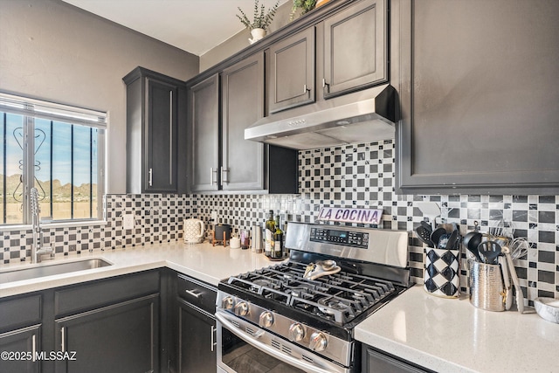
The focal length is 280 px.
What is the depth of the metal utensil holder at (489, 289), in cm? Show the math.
Edge pixels: (486, 263), (487, 310)
Real size ≈ 18.2 cm
Size in pixels = √((487 - 486)² + (310 - 263)²) = 47 px
Distance = focal length · real size / size in pixels = 280 · 18.2 / 47 = 108.4 cm
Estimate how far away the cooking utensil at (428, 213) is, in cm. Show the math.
Edge pixels: (418, 203), (436, 226)
Real size ≈ 14.0 cm
Size in pixels = √((436 - 418)² + (226 - 203)²) = 29 px
Distance = focal length · real size / size in pixels = 280 · 14.0 / 29 = 135.2 cm
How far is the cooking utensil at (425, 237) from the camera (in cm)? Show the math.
Edge pixels: (420, 225), (429, 247)
Real size ≈ 11.1 cm
Size in pixels = √((429 - 420)² + (247 - 225)²) = 24 px
Distance = focal length · real size / size in pixels = 280 · 11.1 / 24 = 129.5 cm
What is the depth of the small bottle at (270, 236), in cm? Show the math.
Edge pixels: (271, 209), (268, 256)
Real size ≈ 32.3 cm
Size in pixels = √((271 - 268)² + (256 - 209)²) = 47 px
Distance = focal length · real size / size in pixels = 280 · 32.3 / 47 = 192.4 cm
